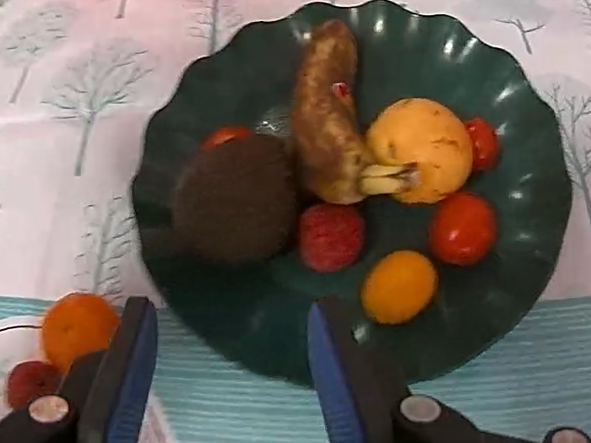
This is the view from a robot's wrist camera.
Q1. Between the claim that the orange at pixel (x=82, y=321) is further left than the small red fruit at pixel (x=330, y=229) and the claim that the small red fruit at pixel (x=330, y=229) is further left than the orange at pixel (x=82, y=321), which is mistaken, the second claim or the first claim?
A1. the second claim

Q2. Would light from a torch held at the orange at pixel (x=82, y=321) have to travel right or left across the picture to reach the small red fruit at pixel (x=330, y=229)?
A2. right

